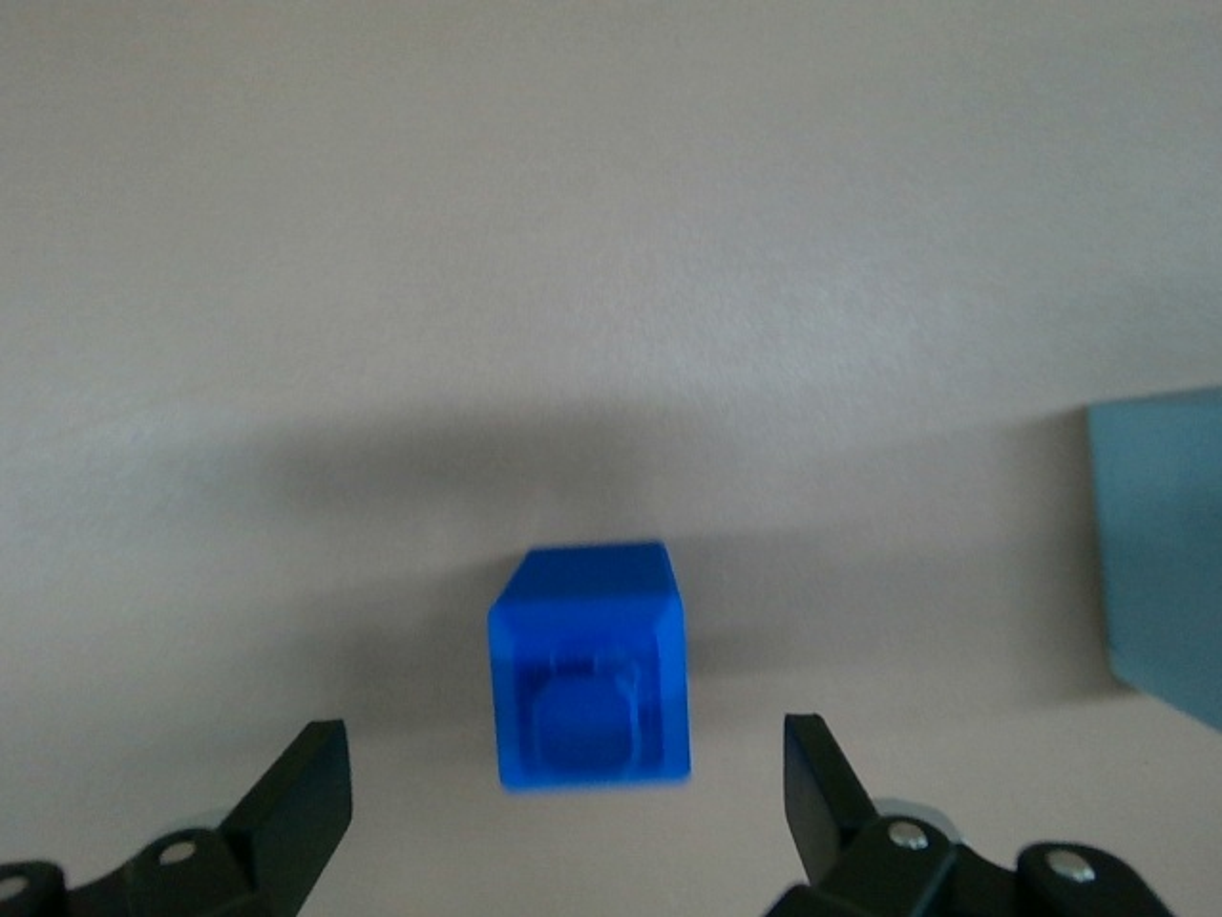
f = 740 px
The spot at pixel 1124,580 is 2 cm above the tabletop.
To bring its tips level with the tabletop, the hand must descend 9 cm.
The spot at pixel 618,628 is 7 cm above the tabletop.
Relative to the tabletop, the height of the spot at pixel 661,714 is 7 cm.
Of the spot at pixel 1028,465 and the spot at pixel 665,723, the spot at pixel 1028,465 is lower.
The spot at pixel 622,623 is 7 cm above the tabletop.
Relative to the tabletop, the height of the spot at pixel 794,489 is 0 cm.
